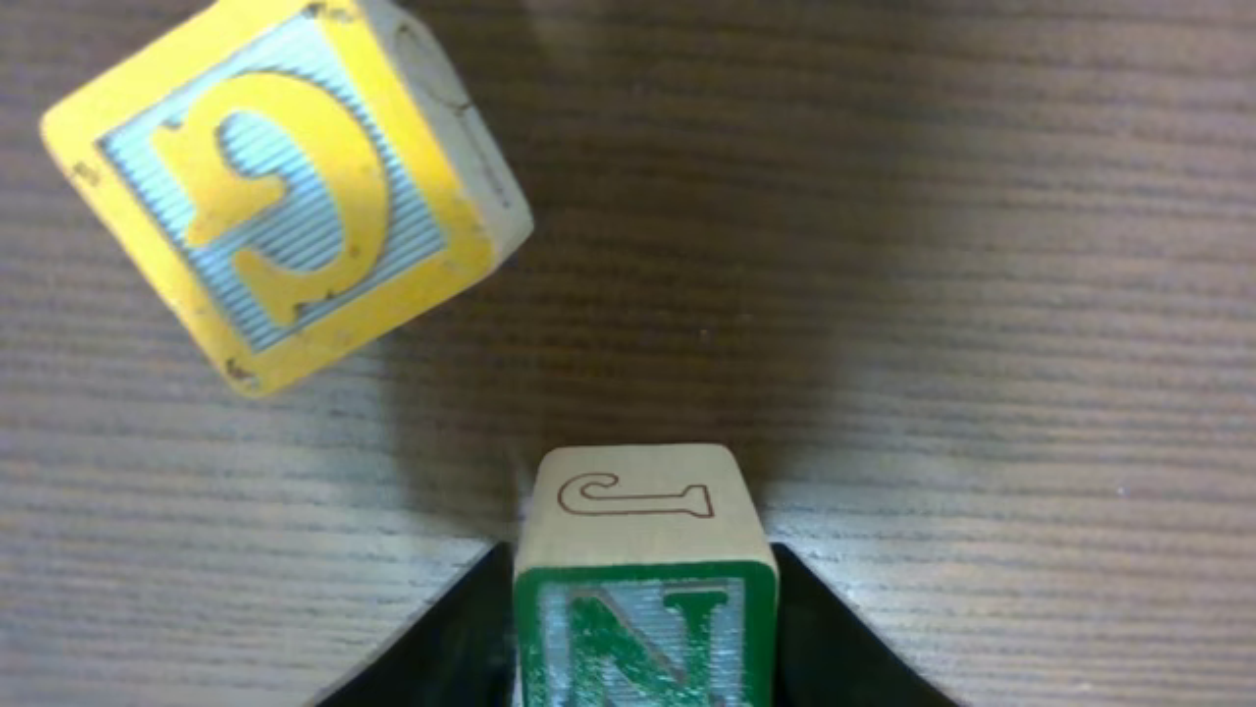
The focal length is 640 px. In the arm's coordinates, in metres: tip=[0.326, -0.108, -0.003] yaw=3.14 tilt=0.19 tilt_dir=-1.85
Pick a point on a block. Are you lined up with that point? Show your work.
Block: pixel (642, 562)
Going straight down, the gripper lands at: (627, 579)
Error right in the image ≈ 0.000 m
Error up in the image ≈ 0.016 m
Image right, in the arm's axes = (cos(yaw), sin(yaw)) = (cos(3.14), sin(3.14)) = (-1.000, 0.002)
Image up, in the arm's axes = (-sin(yaw), cos(yaw)) = (-0.002, -1.000)
Move = error right * image right + error up * image up = 0.000 * (-1.000, 0.002) + 0.016 * (-0.002, -1.000) = (0.000, -0.016) m
Goal = tip + move = (0.326, -0.108) + (0.000, -0.016) = (0.326, -0.124) m
Distance to move = sqrt(0.000^2 + (-0.016)^2) = 0.016 m
Lined up (within 0.02 m)? 0.016 < 0.02, so yes
